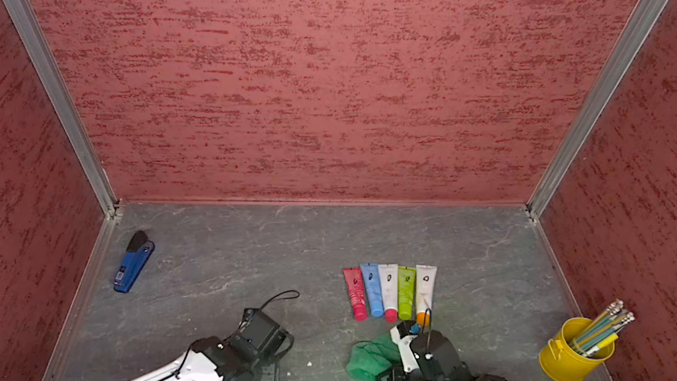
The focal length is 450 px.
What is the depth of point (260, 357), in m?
0.686
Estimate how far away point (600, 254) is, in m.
1.014
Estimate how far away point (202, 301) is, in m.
1.034
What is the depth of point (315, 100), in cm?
101.0
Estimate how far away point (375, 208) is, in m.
1.234
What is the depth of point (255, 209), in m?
1.229
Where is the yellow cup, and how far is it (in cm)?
(558, 360), 86.9 cm
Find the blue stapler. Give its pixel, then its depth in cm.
(140, 249), 113.2 cm
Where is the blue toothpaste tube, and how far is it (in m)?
(370, 270), 1.085 m
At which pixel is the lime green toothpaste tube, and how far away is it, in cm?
(406, 275), 107.1 cm
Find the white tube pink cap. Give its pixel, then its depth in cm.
(389, 272), 107.6 cm
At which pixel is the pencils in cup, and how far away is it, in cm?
(606, 328), 83.5 cm
